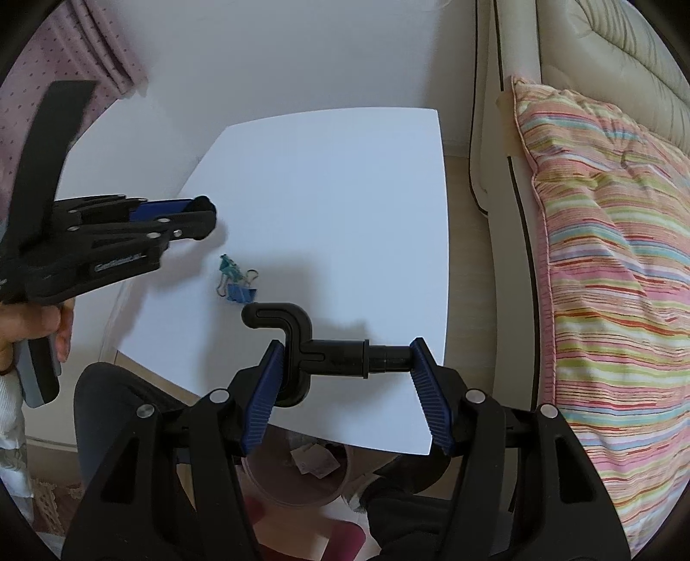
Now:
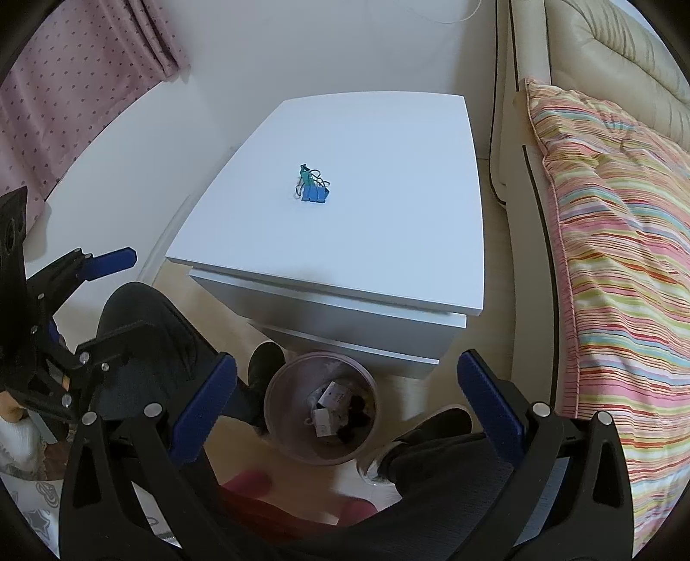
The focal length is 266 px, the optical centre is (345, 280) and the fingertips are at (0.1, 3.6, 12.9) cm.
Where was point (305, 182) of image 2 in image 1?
[228, 280]
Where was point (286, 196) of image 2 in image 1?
[208, 297]
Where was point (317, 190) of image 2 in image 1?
[241, 291]
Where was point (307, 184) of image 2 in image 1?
[230, 282]
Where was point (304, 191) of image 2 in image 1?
[228, 291]
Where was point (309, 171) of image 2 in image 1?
[230, 266]
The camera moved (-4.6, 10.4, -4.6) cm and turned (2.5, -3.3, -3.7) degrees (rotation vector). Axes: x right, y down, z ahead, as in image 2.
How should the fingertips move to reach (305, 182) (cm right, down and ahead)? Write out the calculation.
Same point in image 1: (228, 280)
Lens distortion: small
With the camera's turn undone = (228, 280) rotated by (-2.5, 3.3, 3.7) degrees = (246, 285)
Disparity in y = 285 - 182 = 103 px
Pixels from centre = 285 - 280 = 5 px
Depth = (focal length * move down - pixels from centre * move ahead) / disparity = (266 * 10.4 - 5 * (-4.6)) / 103 = (2766.4 - (-23)) / 103 = 2789.4 / 103 = 27.1 cm
Right of the camera ≈ -4.2 cm
Down from the camera ≈ -10.5 cm
Offset = (right, down, depth) - fingertips = (-4.2, -10.5, 27.1) - (0.1, 3.6, 12.9) = (-4.3, -14.1, 14.2) cm
Would the fingertips close on that exact spot? no
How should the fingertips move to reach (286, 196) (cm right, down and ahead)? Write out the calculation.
Same point in image 1: (208, 297)
Lens distortion: significant, but it mostly cancels in the depth
With the camera's turn undone = (208, 297) rotated by (-2.5, 3.3, 3.7) degrees = (225, 300)
Disparity in y = 300 - 196 = 104 px
Pixels from centre = 300 - 280 = 20 px
Depth = (focal length * move down - pixels from centre * move ahead) / disparity = (266 * 10.4 - 20 * (-4.6)) / 104 = (2766.4 - (-92)) / 104 = 2858.4 / 104 = 27.5 cm
Right of the camera ≈ -6.4 cm
Down from the camera ≈ -9.1 cm
Offset = (right, down, depth) - fingertips = (-6.4, -9.1, 27.5) - (0.1, 3.6, 12.9) = (-6.5, -12.7, 14.6) cm
Would the fingertips close on that exact spot? no
